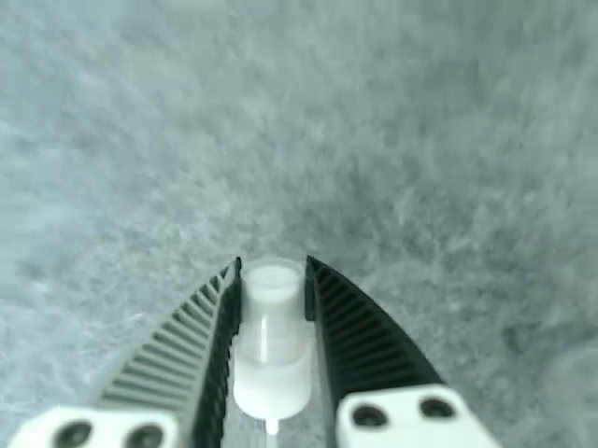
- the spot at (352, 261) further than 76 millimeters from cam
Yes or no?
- yes
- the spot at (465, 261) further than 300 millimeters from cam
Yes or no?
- no
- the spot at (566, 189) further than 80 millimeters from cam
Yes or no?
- yes
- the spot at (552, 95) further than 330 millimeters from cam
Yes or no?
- no
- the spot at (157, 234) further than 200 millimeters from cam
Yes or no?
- no
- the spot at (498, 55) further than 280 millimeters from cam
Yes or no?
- no
